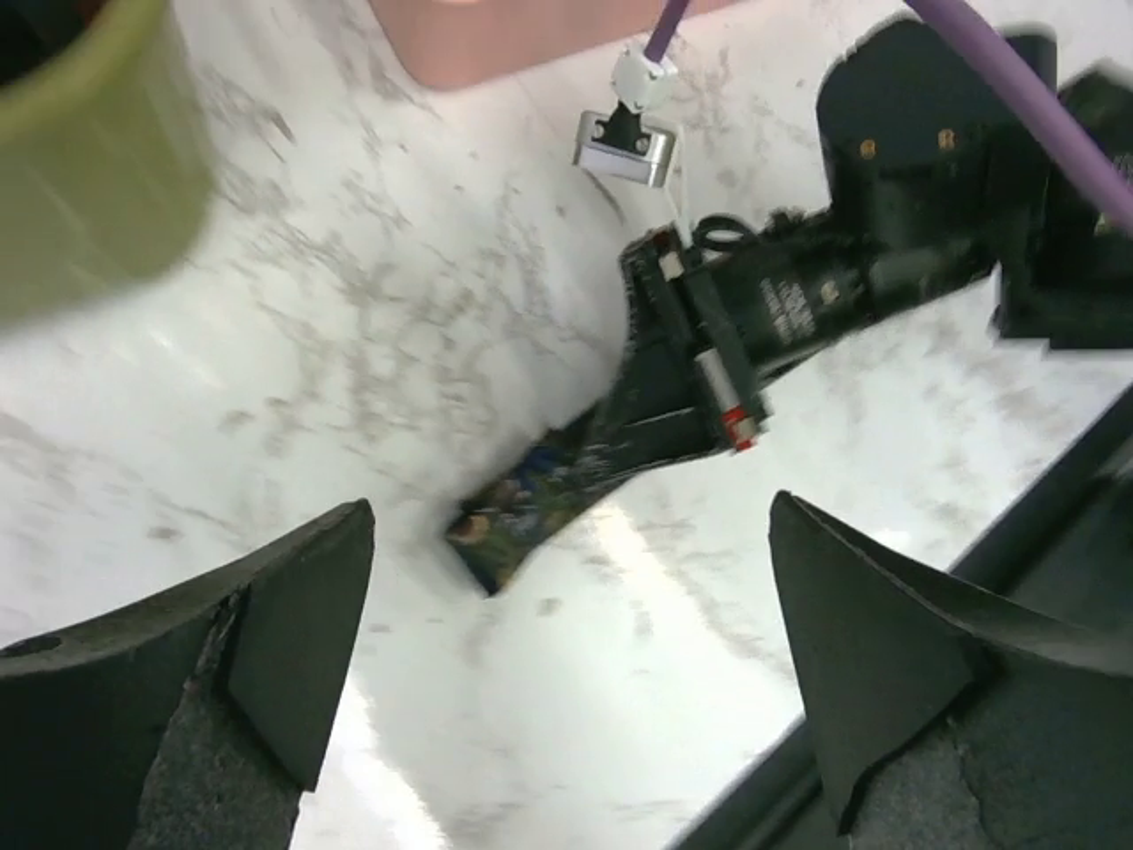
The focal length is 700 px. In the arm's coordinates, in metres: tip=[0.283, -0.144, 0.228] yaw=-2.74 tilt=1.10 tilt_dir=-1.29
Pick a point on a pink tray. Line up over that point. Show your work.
Pink tray: at (450, 43)
Spot straight below the gripper: (481, 545)
Gap right in the picture ~ -0.026 m
Gap up in the picture ~ 0.252 m
Picture right, in the arm's axes = (cos(yaw), sin(yaw)) = (cos(-2.74), sin(-2.74)) = (-0.920, -0.391)
Picture up, in the arm's axes = (-sin(yaw), cos(yaw)) = (0.391, -0.920)
Move = gap right * picture right + gap up * picture up = -0.026 * (-0.920, -0.391) + 0.252 * (0.391, -0.920) = (0.122, -0.222) m
New position = tip + move = (0.283, -0.144) + (0.122, -0.222) = (0.405, -0.366) m
Distance to move = sqrt(0.122**2 + (-0.222)**2) = 0.253 m
Lined up before the move (within 0.02 m)? 0.253 >= 0.02, so no
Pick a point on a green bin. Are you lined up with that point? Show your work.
Green bin: at (103, 142)
Spot straight below the gripper: (481, 545)
Gap right in the picture ~ -0.134 m
Gap up in the picture ~ 0.121 m
Picture right, in the arm's axes = (cos(yaw), sin(yaw)) = (cos(-2.74), sin(-2.74)) = (-0.920, -0.391)
Picture up, in the arm's axes = (-sin(yaw), cos(yaw)) = (0.391, -0.920)
Move = gap right * picture right + gap up * picture up = -0.134 * (-0.920, -0.391) + 0.121 * (0.391, -0.920) = (0.171, -0.059) m
New position = tip + move = (0.283, -0.144) + (0.171, -0.059) = (0.454, -0.203) m
Distance to move = sqrt(0.171**2 + (-0.059)**2) = 0.181 m
Lined up (within 0.02 m)? 0.181 >= 0.02, so no
